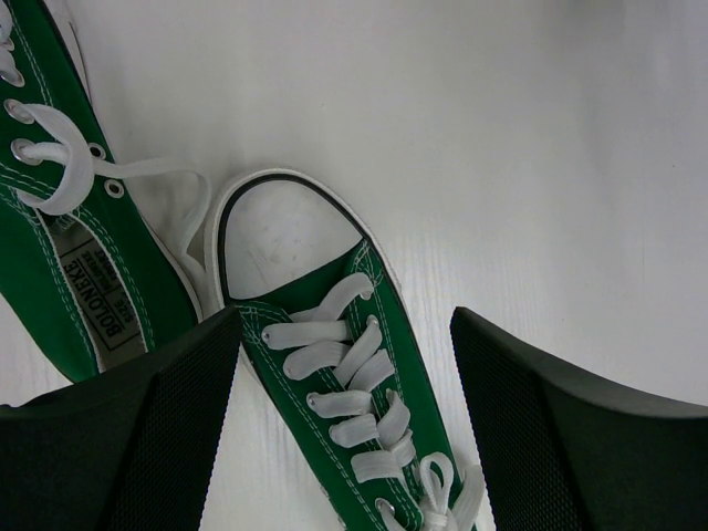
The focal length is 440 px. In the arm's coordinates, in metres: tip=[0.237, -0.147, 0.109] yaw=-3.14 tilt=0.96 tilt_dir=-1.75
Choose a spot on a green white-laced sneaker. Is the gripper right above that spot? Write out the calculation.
Green white-laced sneaker: at (330, 345)
Where the gripper would land: (320, 314)
Gap right in the picture: about 0.003 m
Gap up in the picture: about -0.013 m
Picture right, in the arm's axes = (cos(yaw), sin(yaw)) = (cos(-3.14), sin(-3.14)) = (-1.000, -0.002)
Picture up, in the arm's axes = (-sin(yaw), cos(yaw)) = (0.002, -1.000)
Move = gap right * picture right + gap up * picture up = 0.003 * (-1.000, -0.002) + (-0.013) * (0.002, -1.000) = (-0.003, 0.013) m
Goal = tip + move = (0.237, -0.147) + (-0.003, 0.013) = (0.234, -0.134) m
Length of the move = sqrt((-0.003)^2 + 0.013^2) = 0.013 m
Lined up (within 0.02 m)? 0.013 < 0.02, so yes
